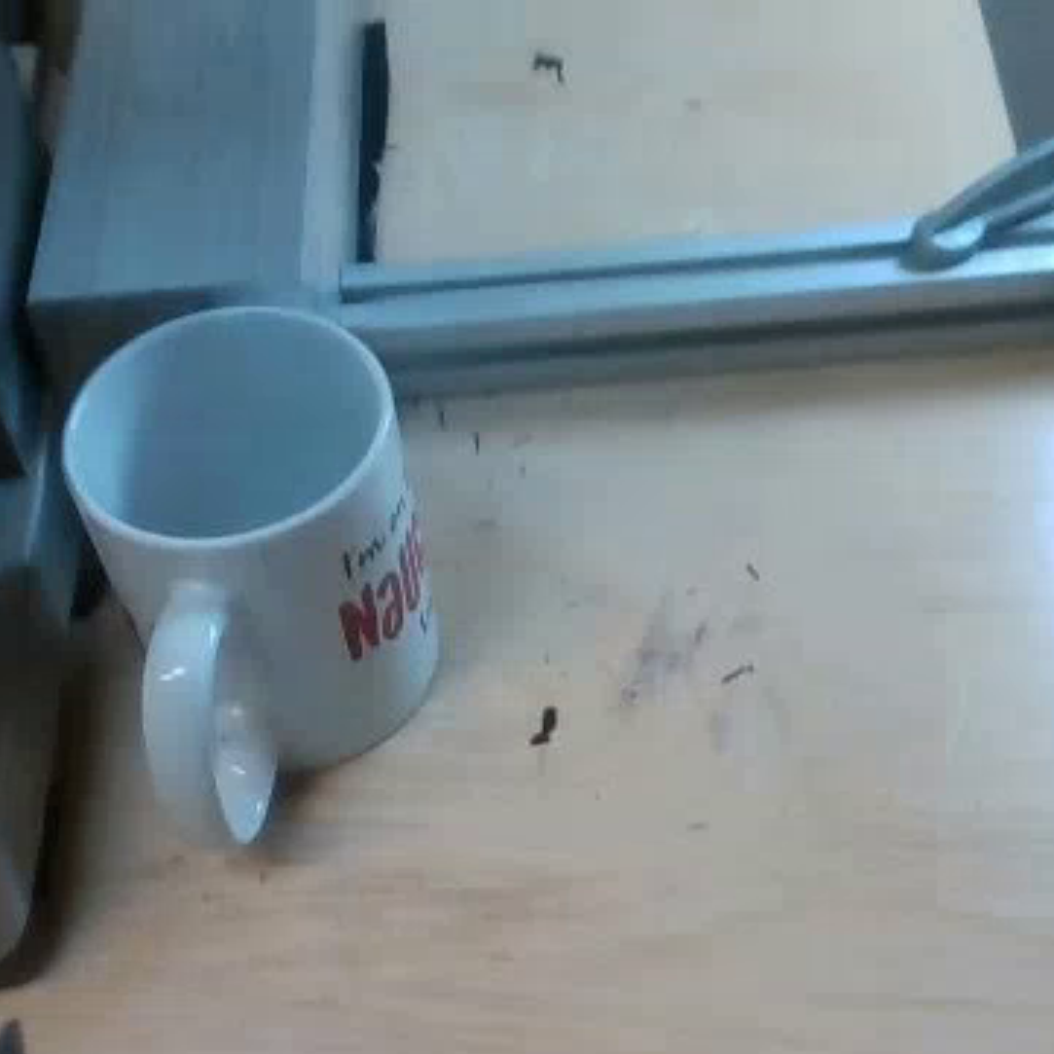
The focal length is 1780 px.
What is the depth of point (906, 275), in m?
0.549
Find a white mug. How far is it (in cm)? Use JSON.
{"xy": [261, 541], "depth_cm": 41.4}
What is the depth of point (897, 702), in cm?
48.6
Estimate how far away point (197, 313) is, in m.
0.497
